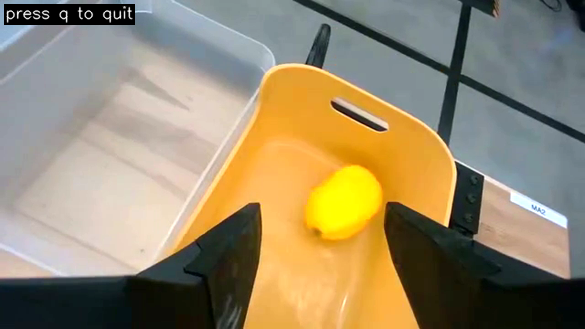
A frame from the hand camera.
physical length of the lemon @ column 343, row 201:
6.0 cm
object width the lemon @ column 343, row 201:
4.2 cm
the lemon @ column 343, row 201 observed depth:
21.0 cm
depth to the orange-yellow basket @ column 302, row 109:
23.1 cm
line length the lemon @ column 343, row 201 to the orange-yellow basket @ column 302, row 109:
7.8 cm
